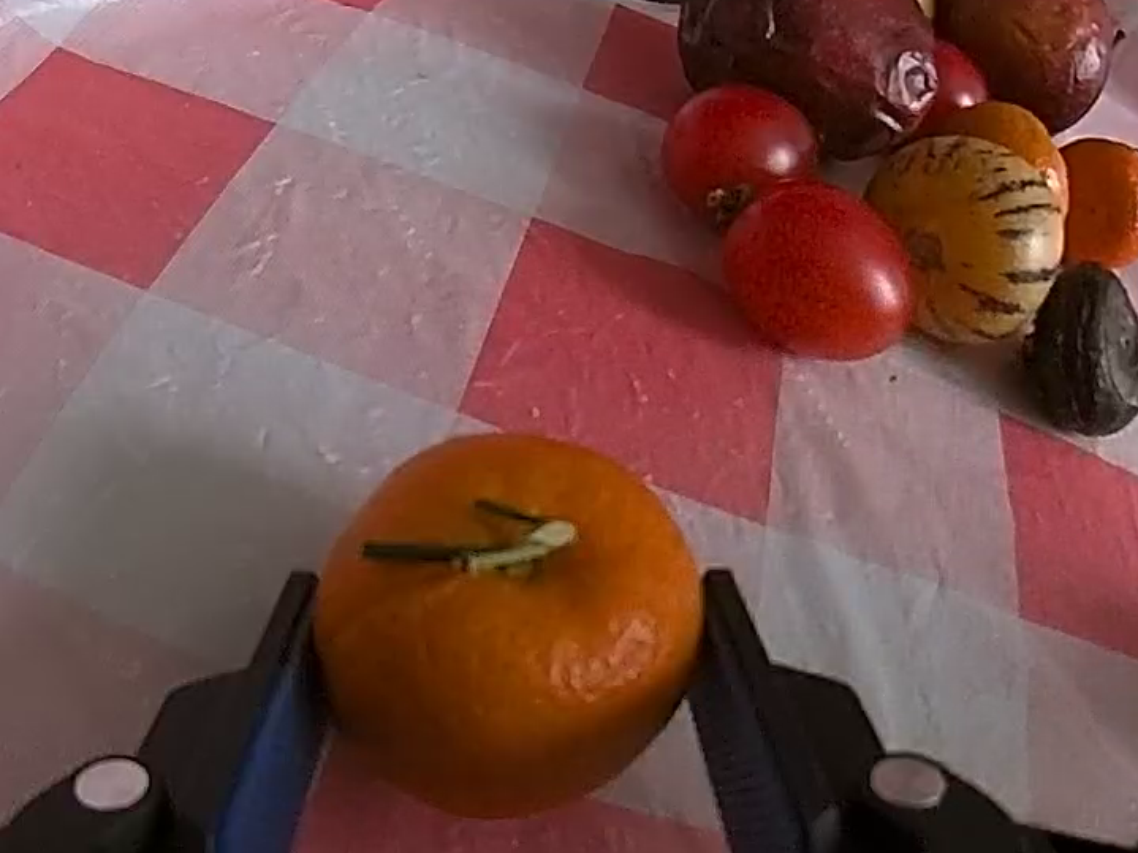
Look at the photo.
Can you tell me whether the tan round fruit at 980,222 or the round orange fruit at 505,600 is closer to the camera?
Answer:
the round orange fruit
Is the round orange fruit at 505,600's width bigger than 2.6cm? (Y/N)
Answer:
Y
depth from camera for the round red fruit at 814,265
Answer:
approx. 0.176m
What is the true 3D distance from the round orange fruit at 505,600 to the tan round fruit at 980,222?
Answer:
approx. 0.142m
